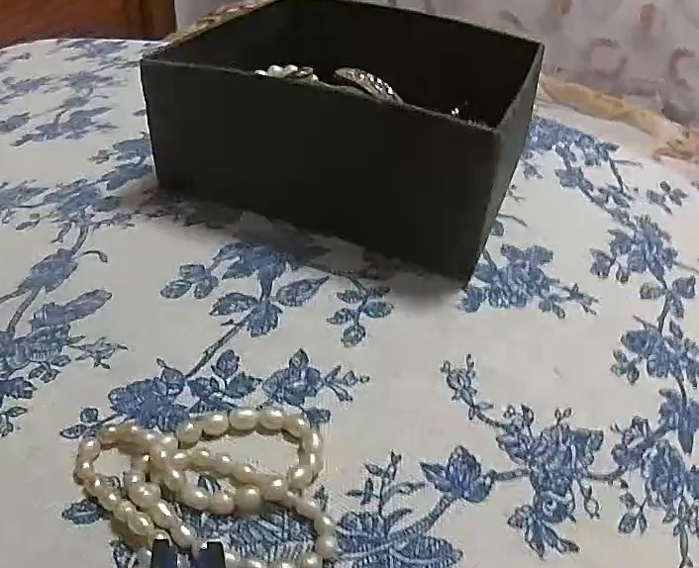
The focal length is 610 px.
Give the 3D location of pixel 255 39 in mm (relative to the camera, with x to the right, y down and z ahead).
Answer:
(-37, -116, 270)

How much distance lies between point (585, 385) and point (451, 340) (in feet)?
0.15

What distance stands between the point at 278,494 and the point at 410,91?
221 mm

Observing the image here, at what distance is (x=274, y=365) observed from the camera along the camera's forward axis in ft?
0.55

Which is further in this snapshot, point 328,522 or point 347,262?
point 347,262

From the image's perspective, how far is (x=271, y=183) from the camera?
0.21 meters

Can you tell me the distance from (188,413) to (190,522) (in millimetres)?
33

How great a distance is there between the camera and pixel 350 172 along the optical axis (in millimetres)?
199

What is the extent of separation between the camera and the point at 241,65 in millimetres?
265

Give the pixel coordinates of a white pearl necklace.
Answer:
(211, 483)

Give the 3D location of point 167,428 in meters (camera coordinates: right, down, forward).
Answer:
(-0.046, 0.037, 0.147)

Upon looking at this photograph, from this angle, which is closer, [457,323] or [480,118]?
[457,323]

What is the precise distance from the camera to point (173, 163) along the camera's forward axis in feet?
0.74

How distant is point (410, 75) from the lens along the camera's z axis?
0.29m

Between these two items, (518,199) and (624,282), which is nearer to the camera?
(624,282)

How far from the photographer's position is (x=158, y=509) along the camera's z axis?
12.7 centimetres

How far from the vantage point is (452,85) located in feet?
0.93

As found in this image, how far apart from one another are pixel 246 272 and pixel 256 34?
0.14 meters
